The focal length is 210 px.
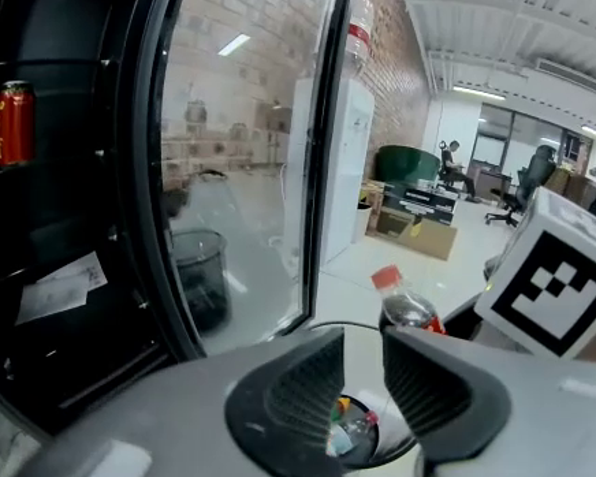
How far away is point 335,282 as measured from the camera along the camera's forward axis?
2.837ft

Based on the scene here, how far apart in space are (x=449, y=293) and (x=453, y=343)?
98.3cm

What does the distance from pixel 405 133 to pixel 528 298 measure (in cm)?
325.6

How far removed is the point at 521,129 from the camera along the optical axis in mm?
2459

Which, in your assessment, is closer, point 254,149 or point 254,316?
point 254,149

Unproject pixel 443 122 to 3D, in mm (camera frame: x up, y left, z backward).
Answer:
(2600, -3035, -3351)

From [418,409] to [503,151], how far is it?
5.54 m

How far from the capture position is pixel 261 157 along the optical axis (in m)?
0.38

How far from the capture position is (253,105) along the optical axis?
0.33 metres

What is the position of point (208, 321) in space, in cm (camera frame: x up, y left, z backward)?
(-16.6, 18.6, -41.0)

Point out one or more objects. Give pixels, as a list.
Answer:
- bin (356, 425)

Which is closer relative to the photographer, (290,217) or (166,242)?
(166,242)

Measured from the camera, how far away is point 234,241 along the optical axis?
40.7 cm

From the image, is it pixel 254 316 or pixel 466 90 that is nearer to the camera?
pixel 254 316

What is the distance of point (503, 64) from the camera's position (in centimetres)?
159.0

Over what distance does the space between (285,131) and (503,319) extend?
43.5 cm

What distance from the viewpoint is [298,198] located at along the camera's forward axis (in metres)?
0.49

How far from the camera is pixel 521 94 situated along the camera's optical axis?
2.02m
